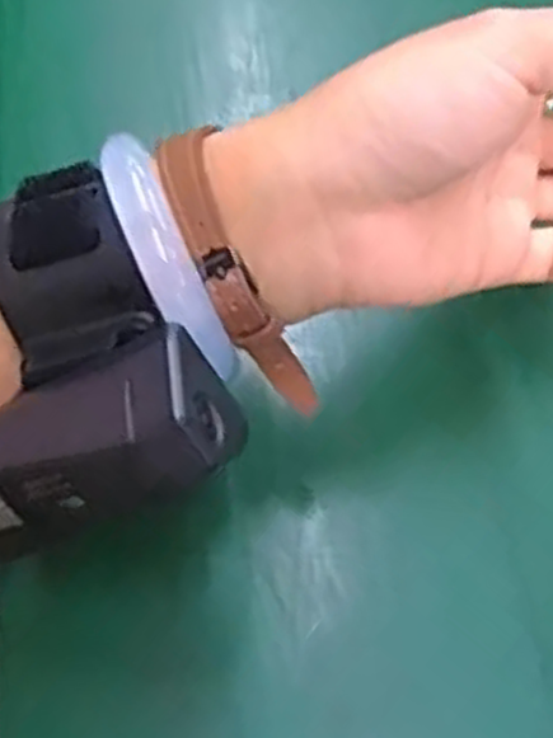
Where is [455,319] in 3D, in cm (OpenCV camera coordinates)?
(5.9, -1.6, 32.8)

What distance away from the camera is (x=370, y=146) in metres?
0.23

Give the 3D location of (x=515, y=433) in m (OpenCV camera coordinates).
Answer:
(0.077, 0.021, 0.317)

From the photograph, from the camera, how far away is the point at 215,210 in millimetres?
246

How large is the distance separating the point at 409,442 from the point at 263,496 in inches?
1.96

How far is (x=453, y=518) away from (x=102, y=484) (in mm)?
127

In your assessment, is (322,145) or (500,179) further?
(500,179)

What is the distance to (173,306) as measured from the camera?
250 millimetres

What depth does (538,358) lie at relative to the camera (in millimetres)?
325

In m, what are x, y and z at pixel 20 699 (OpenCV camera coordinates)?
(-0.069, 0.090, 0.279)

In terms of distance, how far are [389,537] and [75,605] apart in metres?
0.09

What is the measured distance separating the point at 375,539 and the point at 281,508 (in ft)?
0.10

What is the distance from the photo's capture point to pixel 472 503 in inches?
12.27

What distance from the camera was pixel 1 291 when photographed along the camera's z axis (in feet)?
0.82

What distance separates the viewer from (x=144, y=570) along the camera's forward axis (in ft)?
0.96

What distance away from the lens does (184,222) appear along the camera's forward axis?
248 millimetres

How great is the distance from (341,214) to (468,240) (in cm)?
4.9

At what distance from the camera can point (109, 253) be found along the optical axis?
0.24 metres

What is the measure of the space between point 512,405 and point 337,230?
0.11m
